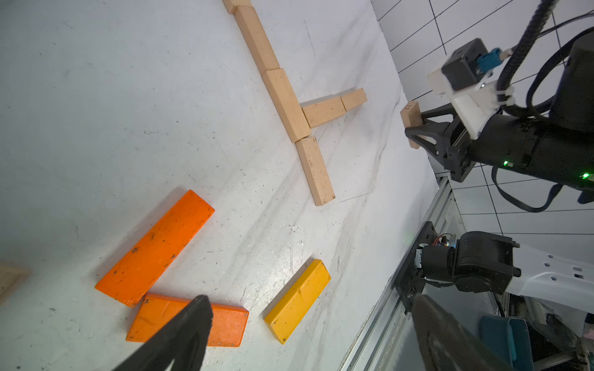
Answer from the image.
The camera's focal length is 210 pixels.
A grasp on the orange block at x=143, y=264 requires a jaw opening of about 2.8 centimetres.
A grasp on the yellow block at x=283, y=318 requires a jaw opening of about 3.3 centimetres.
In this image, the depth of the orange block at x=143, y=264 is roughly 16.0 centimetres.
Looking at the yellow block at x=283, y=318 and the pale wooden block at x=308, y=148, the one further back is the pale wooden block.
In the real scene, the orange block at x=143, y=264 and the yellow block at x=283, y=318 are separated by 14.1 centimetres, point to point.
